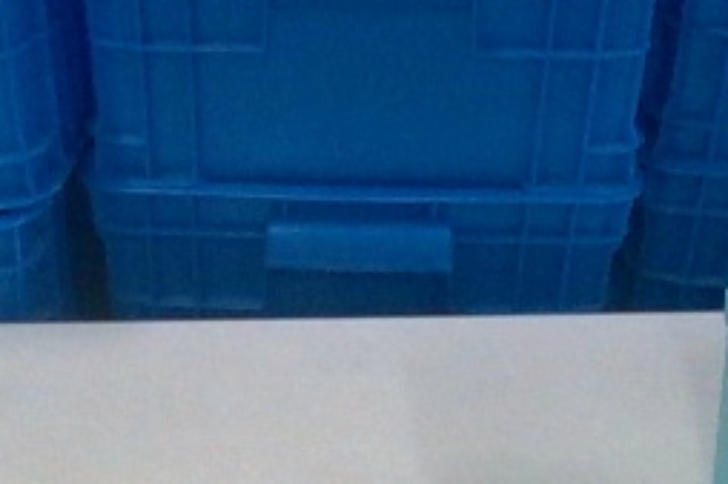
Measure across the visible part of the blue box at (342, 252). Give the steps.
True size ≈ 29.3 cm
Edge pixels: (103, 247), (613, 258)
Apparent size = √((613 - 103)² + (258 - 247)²) = 510 px
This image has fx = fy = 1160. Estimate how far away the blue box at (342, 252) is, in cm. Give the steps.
Distance from the camera = focal length · true size / apparent size = 1160 · 29.3 / 510 = 66.6 cm
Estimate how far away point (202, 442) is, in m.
0.526
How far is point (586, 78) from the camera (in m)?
0.613
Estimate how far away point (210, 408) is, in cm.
55.1
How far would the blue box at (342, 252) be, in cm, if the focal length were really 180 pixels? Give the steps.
Distance from the camera = focal length · true size / apparent size = 180 · 29.3 / 510 = 10.3 cm
